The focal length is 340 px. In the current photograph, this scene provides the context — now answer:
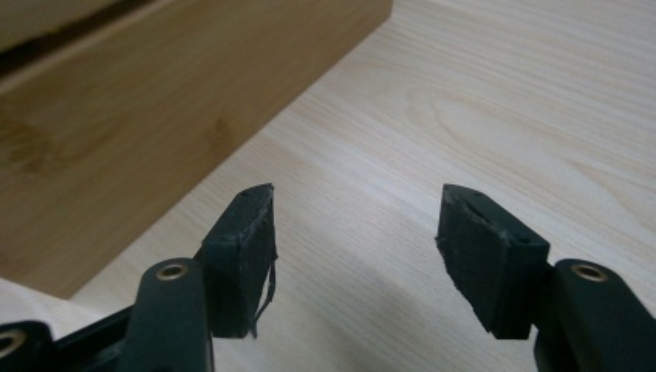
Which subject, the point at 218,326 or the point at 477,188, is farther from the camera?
the point at 477,188

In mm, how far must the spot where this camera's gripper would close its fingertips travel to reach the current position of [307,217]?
34

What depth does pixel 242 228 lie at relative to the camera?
0.07 meters

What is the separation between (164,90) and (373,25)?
5.64 inches

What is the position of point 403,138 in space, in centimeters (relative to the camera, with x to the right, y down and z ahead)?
(3.7, -2.3, 16.4)

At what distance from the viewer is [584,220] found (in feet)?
0.45

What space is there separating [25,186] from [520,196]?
0.17 metres

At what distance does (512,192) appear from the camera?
14.5cm

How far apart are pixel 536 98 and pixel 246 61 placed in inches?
5.89

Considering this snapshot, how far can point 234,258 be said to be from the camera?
0.07 m

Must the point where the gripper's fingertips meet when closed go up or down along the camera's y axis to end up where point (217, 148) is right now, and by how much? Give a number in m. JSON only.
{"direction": "up", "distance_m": 0.023}

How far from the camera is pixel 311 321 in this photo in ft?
0.39

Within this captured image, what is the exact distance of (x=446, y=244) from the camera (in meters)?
0.09

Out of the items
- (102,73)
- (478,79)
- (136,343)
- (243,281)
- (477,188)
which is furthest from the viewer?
(478,79)

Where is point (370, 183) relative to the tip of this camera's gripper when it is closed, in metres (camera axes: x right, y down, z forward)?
(0.010, -0.007, 0.038)

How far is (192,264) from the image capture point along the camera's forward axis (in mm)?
66

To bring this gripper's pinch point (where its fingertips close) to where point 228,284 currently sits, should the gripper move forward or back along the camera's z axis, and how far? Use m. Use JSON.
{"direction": "back", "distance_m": 0.044}

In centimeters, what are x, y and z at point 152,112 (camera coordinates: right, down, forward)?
(-5.9, -2.5, 11.3)

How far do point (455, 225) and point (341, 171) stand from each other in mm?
74

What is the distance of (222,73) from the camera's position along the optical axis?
5.10 inches

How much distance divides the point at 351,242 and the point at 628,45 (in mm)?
212

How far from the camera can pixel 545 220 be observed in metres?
0.14

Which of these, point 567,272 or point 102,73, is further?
point 102,73

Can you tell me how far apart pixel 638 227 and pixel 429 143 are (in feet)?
0.29

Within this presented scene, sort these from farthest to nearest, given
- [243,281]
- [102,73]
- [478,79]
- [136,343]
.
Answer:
[478,79] → [102,73] → [243,281] → [136,343]

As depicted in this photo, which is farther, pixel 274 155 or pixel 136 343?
pixel 274 155

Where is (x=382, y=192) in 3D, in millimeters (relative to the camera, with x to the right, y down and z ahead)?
(24, 3, 147)
